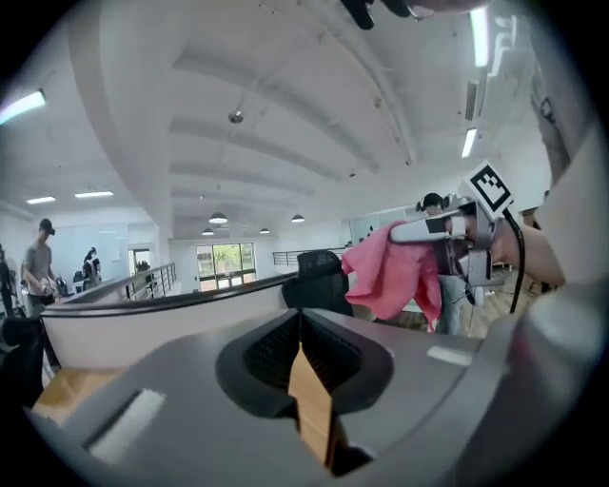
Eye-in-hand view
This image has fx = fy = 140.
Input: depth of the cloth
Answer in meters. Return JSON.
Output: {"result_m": 0.19}
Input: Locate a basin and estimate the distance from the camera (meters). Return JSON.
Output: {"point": null, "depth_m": null}
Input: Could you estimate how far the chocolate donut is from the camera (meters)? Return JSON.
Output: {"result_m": null}
